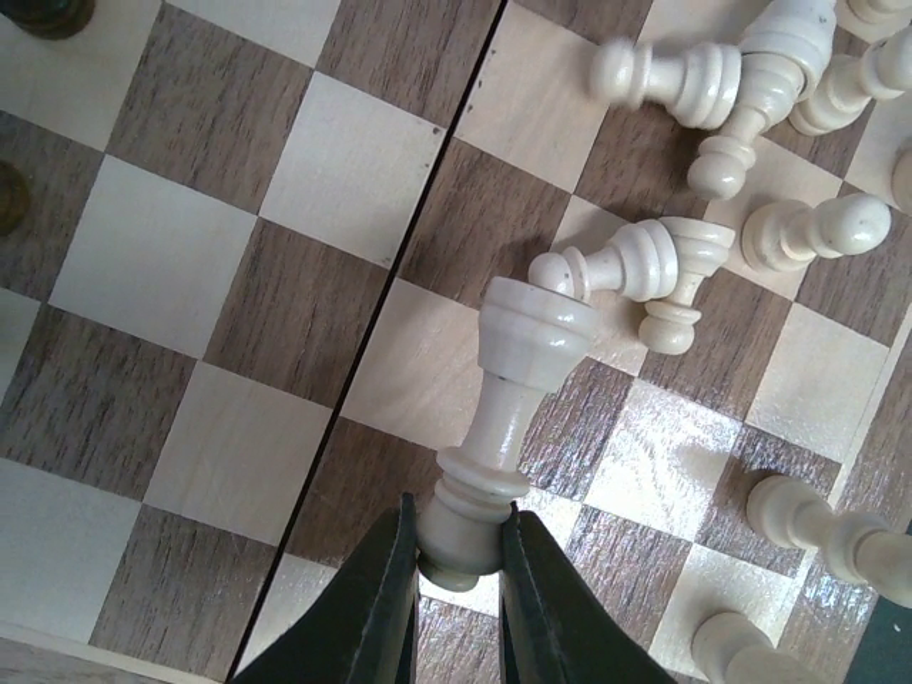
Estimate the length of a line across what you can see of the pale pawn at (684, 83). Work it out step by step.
Actual span ≈ 2.8 cm
Endpoints: (590, 75), (737, 88)
Span in the image = √((737 - 590)² + (88 - 75)²) = 148 px
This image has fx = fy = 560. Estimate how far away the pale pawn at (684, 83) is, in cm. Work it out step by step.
Distance = focal length · actual span / span in the image = 560 · 2.8 / 148 = 10.6 cm
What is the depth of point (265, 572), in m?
0.114
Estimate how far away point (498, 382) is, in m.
0.083
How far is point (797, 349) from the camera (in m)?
0.131
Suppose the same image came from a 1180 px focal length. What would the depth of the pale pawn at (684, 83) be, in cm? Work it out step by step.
Distance = focal length · actual span / span in the image = 1180 · 2.8 / 148 = 22.3 cm
